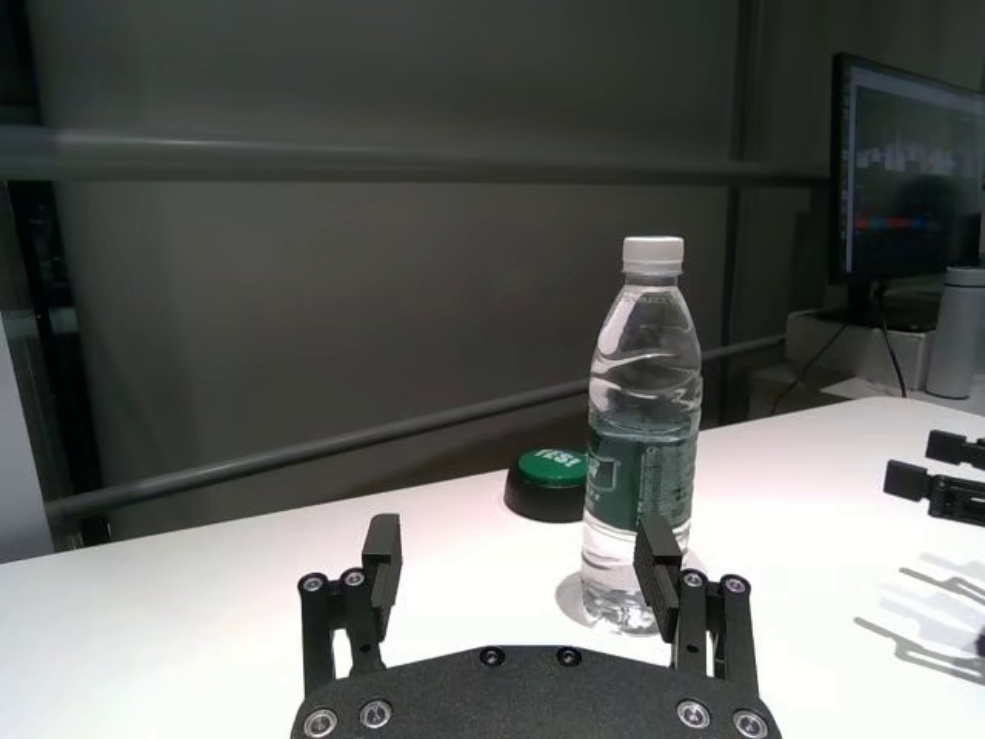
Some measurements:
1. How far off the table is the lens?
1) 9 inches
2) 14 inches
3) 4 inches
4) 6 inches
1) 9 inches
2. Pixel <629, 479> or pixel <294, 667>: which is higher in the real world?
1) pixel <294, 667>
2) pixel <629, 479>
2) pixel <629, 479>
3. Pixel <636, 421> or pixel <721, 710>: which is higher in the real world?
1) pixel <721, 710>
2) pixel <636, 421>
1) pixel <721, 710>
